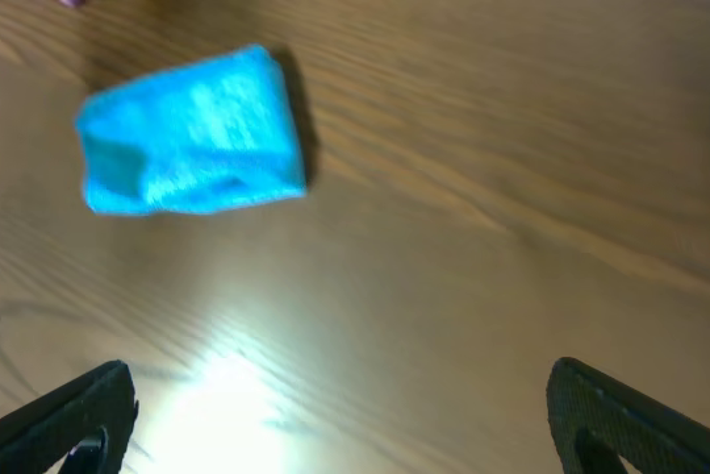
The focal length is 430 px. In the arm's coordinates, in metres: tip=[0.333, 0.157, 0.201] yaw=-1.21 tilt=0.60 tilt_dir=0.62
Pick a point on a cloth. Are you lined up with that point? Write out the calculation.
Cloth: at (187, 133)
Spot straight below the gripper: (386, 329)
Error right in the picture ~ -0.134 m
Error up in the picture ~ 0.136 m
Picture right, in the arm's axes = (cos(yaw), sin(yaw)) = (cos(-1.21), sin(-1.21)) = (0.353, -0.936)
Picture up, in the arm's axes = (-sin(yaw), cos(yaw)) = (0.936, 0.353)
Move = error right * picture right + error up * picture up = -0.134 * (0.353, -0.936) + 0.136 * (0.936, 0.353) = (0.080, 0.173) m
Goal = tip + move = (0.333, 0.157) + (0.080, 0.173) = (0.413, 0.330) m
Distance to move = sqrt(0.080**2 + 0.173**2) = 0.191 m
Lined up (within 0.02 m)? 0.191 >= 0.02, so no
